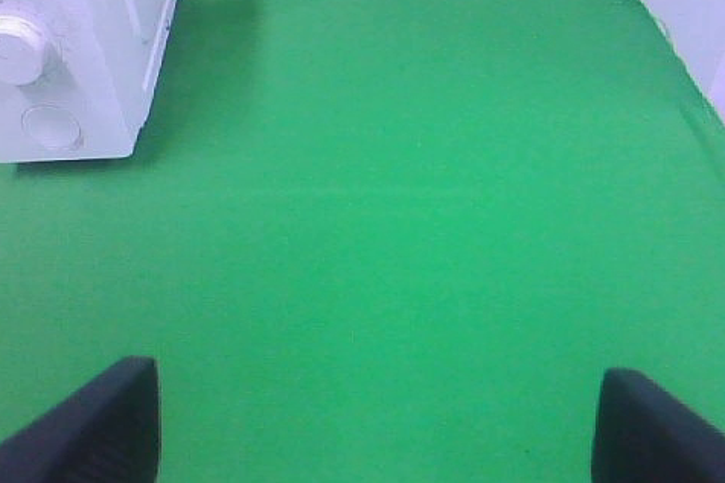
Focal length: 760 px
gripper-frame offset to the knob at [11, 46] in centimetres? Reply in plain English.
Head 20.6 centimeters left, 0.7 centimeters up and 34.7 centimeters forward.
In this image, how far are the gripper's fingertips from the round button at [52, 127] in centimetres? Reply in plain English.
I'd put it at 44.5 centimeters.
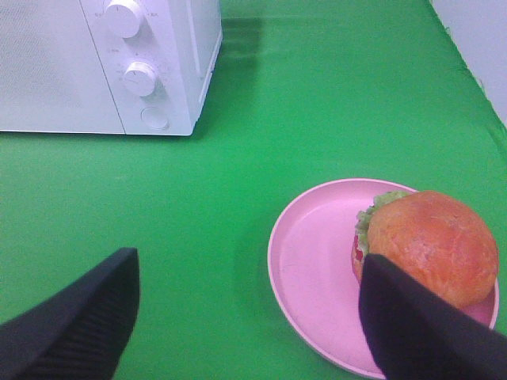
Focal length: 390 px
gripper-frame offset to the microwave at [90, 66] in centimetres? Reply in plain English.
Head 18.6 centimeters left, 2.3 centimeters up and 39.1 centimeters forward.
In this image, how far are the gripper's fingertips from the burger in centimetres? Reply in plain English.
I'd put it at 23.5 centimeters.
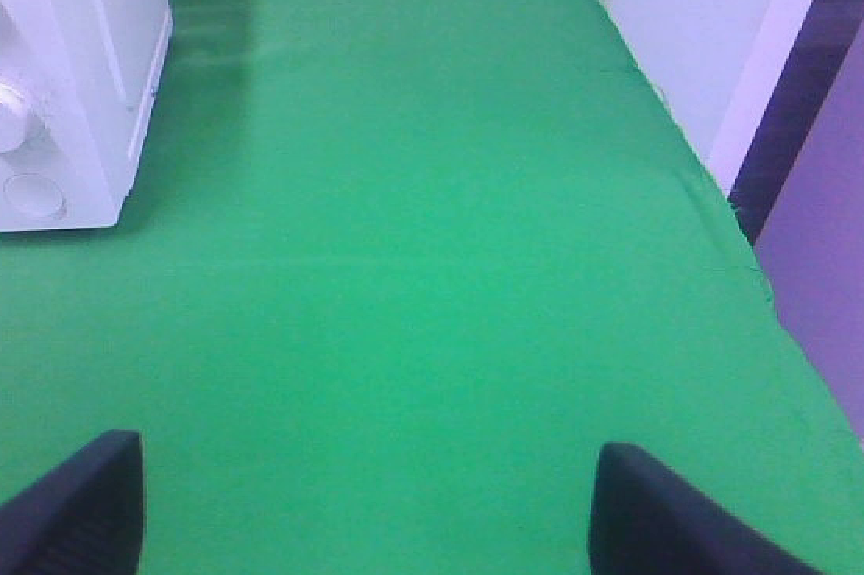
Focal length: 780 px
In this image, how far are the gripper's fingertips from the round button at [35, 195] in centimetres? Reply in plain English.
I'd put it at 44.5 centimeters.
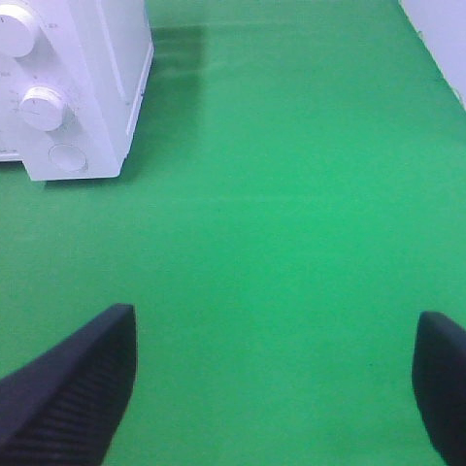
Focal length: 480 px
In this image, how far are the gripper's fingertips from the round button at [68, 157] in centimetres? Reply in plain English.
I'd put it at 44.5 centimeters.
